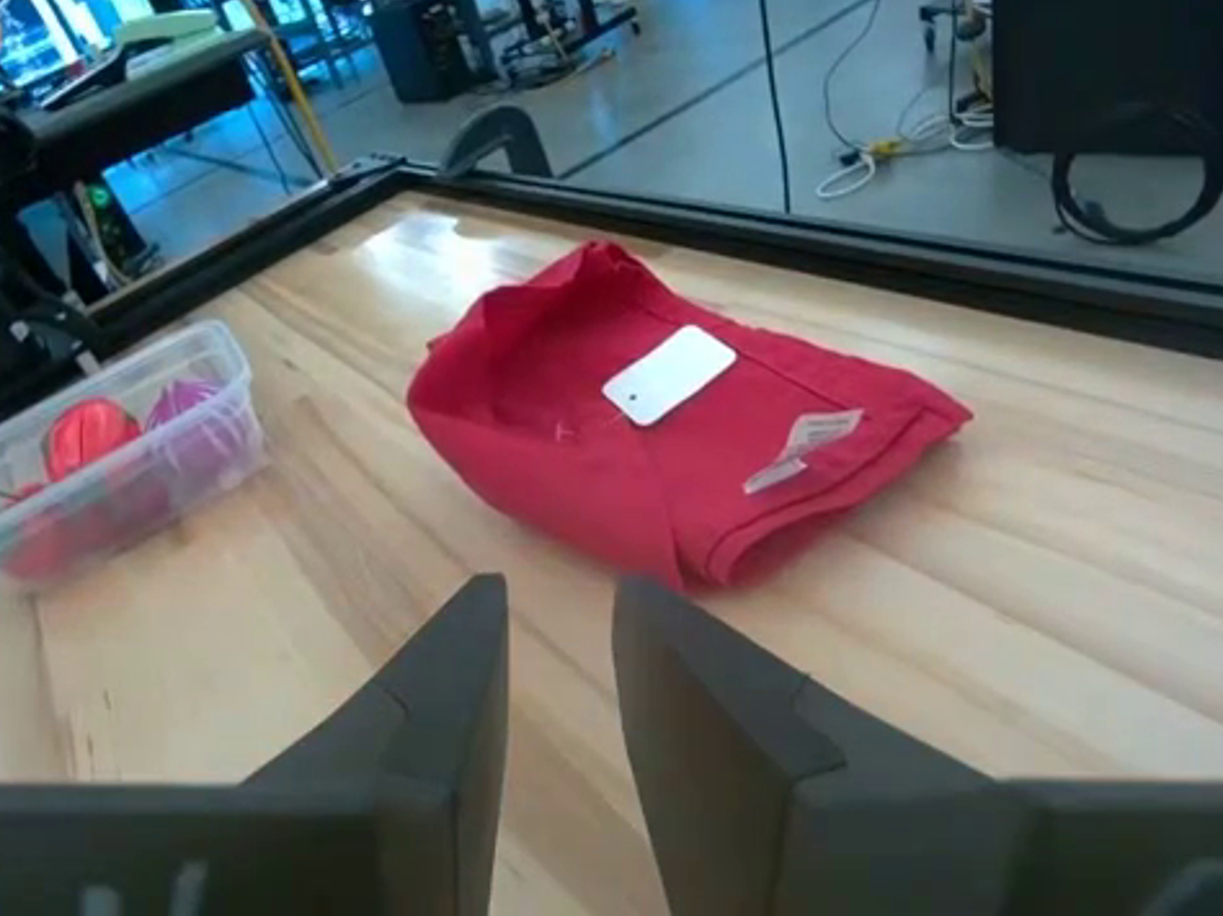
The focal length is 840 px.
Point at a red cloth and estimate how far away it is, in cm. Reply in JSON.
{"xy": [620, 486], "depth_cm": 29.1}
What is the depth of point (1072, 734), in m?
0.202
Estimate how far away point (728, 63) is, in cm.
373.5
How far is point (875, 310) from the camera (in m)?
0.364
